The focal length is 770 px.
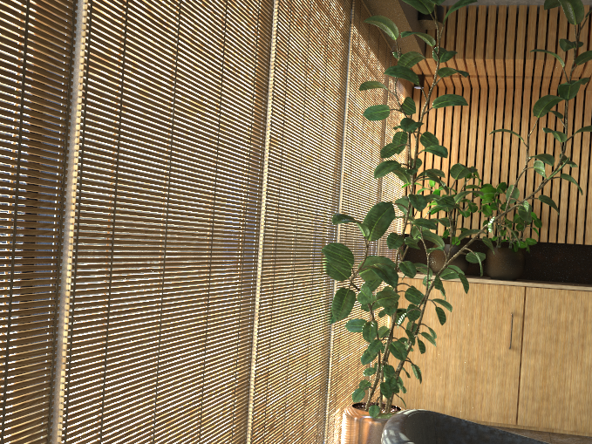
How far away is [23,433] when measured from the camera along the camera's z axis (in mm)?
1783

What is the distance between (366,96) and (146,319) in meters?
3.38

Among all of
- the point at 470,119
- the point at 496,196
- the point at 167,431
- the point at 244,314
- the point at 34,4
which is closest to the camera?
the point at 34,4

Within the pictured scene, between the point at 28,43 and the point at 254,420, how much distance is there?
211 cm

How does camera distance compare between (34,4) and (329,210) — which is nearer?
(34,4)

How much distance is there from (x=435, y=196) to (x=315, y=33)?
2.14 meters

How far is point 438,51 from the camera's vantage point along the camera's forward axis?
424 cm

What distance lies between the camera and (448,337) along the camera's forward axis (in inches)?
264

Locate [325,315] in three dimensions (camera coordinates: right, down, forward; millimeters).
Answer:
(176, 551, 4545)

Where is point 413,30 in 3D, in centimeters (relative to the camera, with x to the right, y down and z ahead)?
(86, -140, 566)

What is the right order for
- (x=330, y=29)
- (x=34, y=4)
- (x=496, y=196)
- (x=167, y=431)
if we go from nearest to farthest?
(x=34, y=4) → (x=167, y=431) → (x=330, y=29) → (x=496, y=196)

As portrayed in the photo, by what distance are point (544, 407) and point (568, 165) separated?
2.24m

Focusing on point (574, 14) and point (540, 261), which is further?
point (540, 261)

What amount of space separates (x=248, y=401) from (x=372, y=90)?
2.95 m

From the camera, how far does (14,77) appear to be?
170cm

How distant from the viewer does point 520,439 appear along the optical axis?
8.86 feet

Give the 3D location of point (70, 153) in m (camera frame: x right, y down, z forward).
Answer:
(-0.55, -0.17, 1.95)

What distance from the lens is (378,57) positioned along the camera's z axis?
573cm

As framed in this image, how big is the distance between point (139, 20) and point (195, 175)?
59cm

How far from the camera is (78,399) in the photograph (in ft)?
6.56

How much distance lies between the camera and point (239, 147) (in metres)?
3.02

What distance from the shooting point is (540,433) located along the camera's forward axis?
641cm

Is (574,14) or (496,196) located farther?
(496,196)
